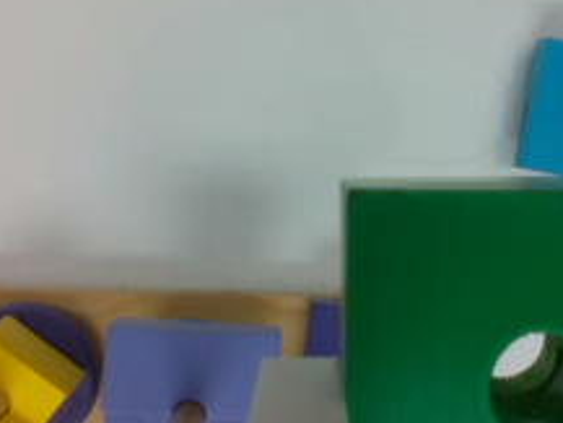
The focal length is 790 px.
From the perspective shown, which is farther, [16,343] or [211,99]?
[211,99]

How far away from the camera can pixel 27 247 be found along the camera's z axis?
0.450 meters

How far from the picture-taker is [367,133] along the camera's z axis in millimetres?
444

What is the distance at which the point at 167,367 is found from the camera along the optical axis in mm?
362

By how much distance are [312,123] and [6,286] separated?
0.619 ft

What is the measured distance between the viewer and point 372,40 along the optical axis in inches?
17.37

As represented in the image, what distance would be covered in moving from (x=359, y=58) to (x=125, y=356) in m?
0.204

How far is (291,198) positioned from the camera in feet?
1.465

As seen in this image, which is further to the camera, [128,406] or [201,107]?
[201,107]

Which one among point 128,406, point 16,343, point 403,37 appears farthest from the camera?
point 403,37

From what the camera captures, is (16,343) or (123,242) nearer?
(16,343)

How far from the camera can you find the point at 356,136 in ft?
1.458

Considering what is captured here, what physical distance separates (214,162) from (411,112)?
4.50 inches

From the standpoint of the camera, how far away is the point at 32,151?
0.447 m

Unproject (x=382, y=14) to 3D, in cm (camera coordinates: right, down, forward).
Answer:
(5.7, -11.1, 44.0)

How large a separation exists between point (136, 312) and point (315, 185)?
0.118 metres

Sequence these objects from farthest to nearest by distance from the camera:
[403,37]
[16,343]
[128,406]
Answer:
[403,37]
[16,343]
[128,406]

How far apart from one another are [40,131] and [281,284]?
0.157 m

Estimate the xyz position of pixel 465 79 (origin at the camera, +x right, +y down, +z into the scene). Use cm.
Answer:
(10.4, -7.5, 44.2)

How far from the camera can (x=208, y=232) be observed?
44.8 cm

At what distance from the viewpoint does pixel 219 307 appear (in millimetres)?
436

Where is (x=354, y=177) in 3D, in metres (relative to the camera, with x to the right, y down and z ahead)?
(0.041, -0.019, 0.445)

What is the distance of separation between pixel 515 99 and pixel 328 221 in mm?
126
